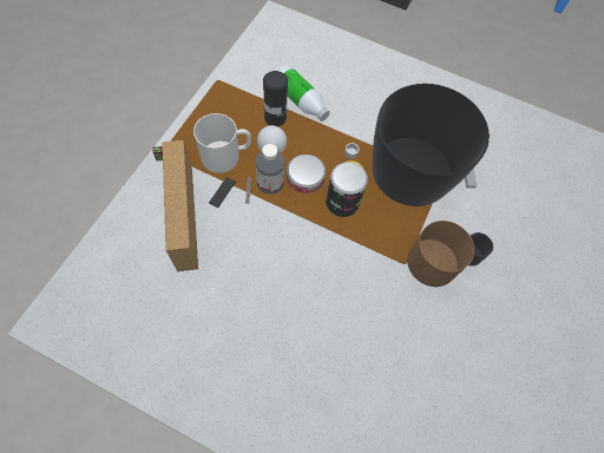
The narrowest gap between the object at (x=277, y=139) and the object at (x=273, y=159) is 2.6 centimetres.
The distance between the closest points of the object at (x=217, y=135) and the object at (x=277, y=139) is 1.4 centimetres.
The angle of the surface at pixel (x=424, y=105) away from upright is 6 deg.
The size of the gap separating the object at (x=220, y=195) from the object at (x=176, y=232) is 3.1 centimetres.
